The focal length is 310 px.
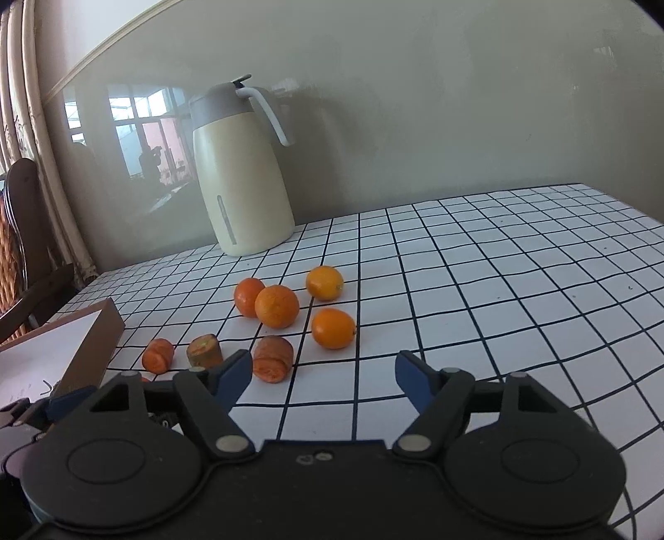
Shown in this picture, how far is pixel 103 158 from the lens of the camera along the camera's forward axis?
56.2 centimetres

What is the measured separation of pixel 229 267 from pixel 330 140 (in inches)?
11.09

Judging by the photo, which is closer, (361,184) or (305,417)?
(305,417)

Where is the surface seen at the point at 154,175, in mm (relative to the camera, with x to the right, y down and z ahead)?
(-372, -231, 574)

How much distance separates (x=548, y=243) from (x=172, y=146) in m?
0.67

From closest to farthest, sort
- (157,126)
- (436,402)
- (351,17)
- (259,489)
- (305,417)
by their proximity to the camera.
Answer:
1. (259,489)
2. (436,402)
3. (305,417)
4. (351,17)
5. (157,126)

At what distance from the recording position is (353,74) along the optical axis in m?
0.45

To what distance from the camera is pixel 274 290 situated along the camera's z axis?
0.27 meters

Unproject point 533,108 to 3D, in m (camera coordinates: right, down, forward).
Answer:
(0.397, -0.328, 0.421)

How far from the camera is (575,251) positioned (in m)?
0.26

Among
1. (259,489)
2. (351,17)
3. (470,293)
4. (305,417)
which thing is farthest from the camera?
(351,17)

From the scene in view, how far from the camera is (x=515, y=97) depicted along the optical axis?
421 mm

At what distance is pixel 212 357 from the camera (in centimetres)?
23.9

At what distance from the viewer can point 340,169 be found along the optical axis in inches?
21.06

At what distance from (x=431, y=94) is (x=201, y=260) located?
1.650ft

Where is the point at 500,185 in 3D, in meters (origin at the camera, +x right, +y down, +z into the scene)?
(0.333, -0.182, 0.503)

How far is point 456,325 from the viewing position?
226mm

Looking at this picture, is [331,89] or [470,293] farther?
[331,89]

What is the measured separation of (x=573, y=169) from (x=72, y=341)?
3.090ft

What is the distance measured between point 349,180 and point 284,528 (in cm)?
55.4

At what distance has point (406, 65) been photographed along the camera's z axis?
43.1cm

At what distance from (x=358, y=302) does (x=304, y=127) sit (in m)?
0.37

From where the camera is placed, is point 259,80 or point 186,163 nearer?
point 259,80
